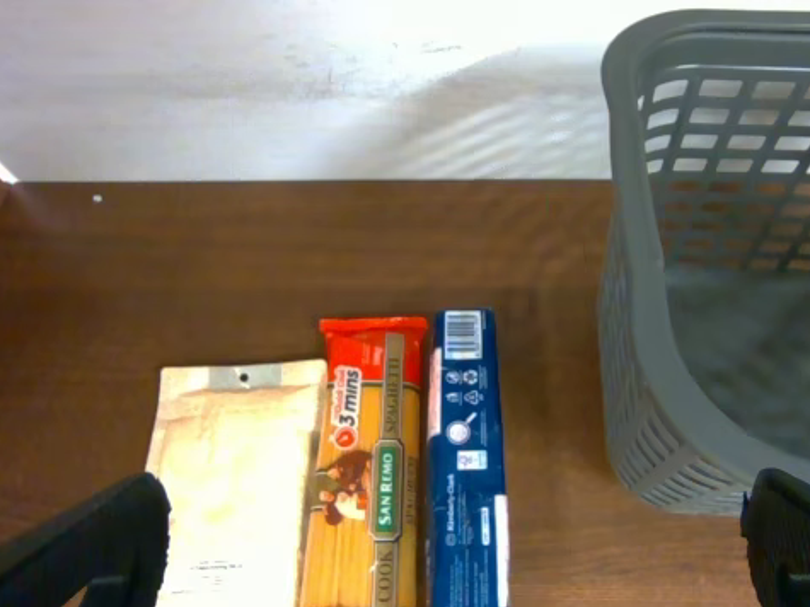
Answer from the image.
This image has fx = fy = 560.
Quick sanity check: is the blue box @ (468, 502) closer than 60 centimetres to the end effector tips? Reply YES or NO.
YES
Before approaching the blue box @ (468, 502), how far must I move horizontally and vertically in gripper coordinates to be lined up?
left 0.7 centimetres, down 22.9 centimetres
